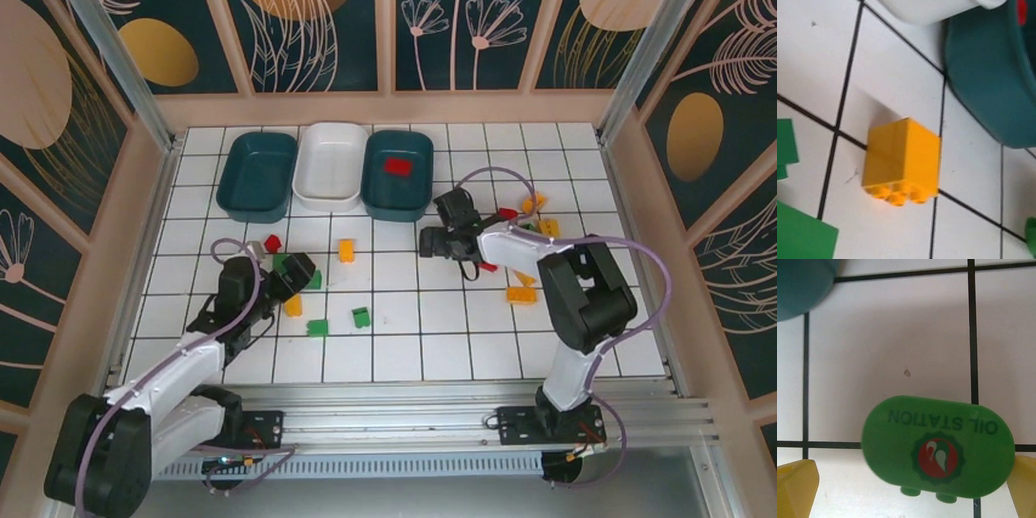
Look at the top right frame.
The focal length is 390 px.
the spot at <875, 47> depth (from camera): 26.8 cm.
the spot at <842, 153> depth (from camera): 22.0 cm.
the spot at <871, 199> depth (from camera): 23.0 cm.
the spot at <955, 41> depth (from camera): 32.0 cm.
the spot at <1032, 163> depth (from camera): 44.1 cm.
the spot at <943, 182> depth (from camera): 29.6 cm.
